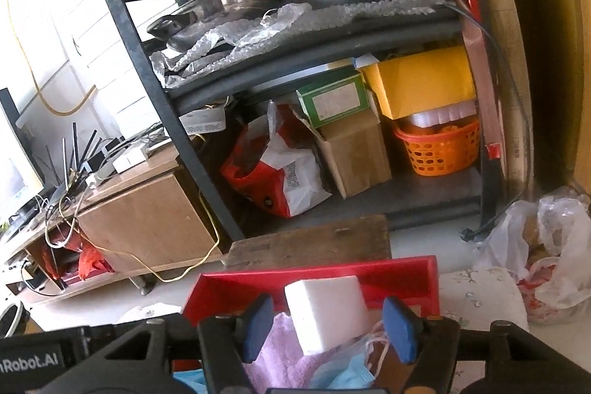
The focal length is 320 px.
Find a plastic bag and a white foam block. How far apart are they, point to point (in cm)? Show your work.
Plastic bag: at (267, 167), depth ≈ 62.0 cm
White foam block: at (328, 311), depth ≈ 24.8 cm
Gap in the image plane ≈ 22.7 cm
Depth gap = 62.0 - 24.8 = 37.2 cm
Distance = √(gap in the image plane² + depth gap²) = √(22.7² + 37.2²) = 43.6 cm
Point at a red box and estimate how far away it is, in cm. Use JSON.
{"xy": [410, 278], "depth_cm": 31.0}
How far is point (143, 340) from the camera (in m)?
0.074
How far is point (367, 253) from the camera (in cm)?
43.9
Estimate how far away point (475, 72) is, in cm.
40.8
